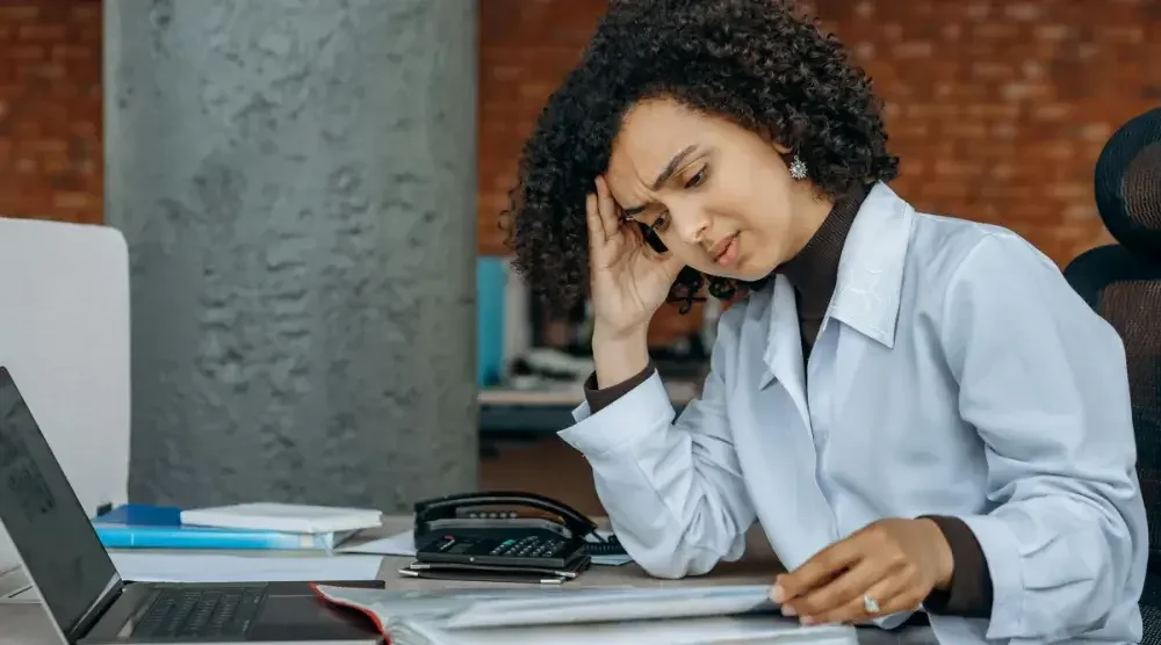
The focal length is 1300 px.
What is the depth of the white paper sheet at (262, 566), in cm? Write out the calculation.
Opposite edges: (115, 566), (381, 566)
Real size parallel to the image plane ≈ 26.5 cm
Size in the image = 381 - 115 = 266 px
Distance from the camera = focal length × real size / size in the image = 1300 × 26.5 / 266 = 129.5 cm
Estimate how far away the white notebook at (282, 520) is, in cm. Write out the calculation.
Opposite edges: (182, 511), (382, 524)
Real size parallel to the image plane ≈ 22.1 cm
Size in the image = √((382 - 182)² + (524 - 511)²) = 200 px
Distance from the camera = focal length × real size / size in the image = 1300 × 22.1 / 200 = 143.7 cm
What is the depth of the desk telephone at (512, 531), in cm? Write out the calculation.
Opposite edges: (414, 540), (624, 550)
Real size parallel to the image plane ≈ 22.7 cm
Size in the image = √((624 - 414)² + (550 - 540)²) = 210 px
Distance from the camera = focal length × real size / size in the image = 1300 × 22.7 / 210 = 140.5 cm
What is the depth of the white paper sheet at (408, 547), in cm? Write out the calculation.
Opposite edges: (342, 547), (630, 560)
Real size parallel to the image plane ≈ 31.3 cm
Size in the image = √((630 - 342)² + (560 - 547)²) = 288 px
Distance from the camera = focal length × real size / size in the image = 1300 × 31.3 / 288 = 141.3 cm
